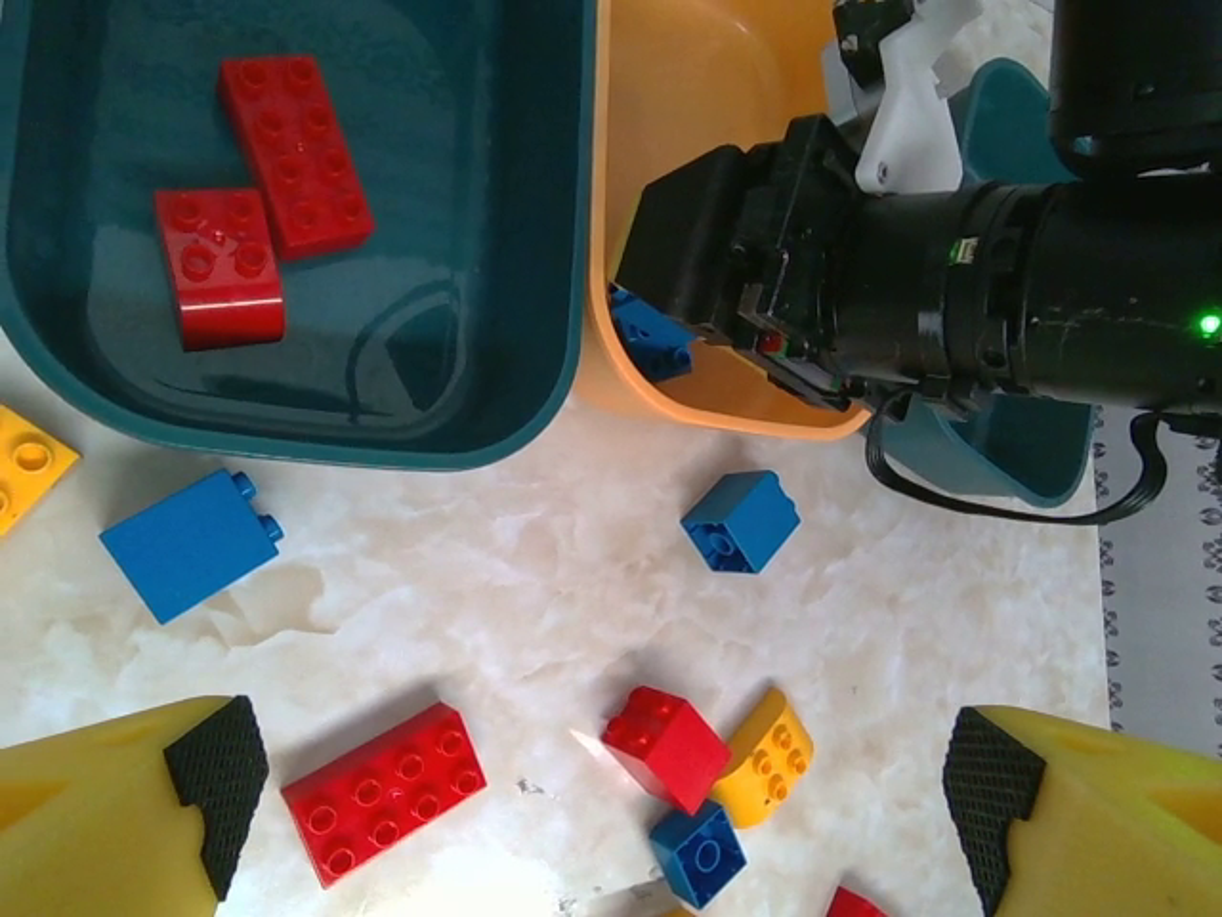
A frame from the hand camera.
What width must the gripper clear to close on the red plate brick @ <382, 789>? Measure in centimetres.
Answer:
3.4
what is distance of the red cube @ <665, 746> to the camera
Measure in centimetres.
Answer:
30.7
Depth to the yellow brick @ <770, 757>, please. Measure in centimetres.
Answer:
34.8
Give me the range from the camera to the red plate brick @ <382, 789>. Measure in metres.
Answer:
0.259
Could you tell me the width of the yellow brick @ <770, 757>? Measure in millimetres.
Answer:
38
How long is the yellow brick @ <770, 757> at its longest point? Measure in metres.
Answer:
0.056
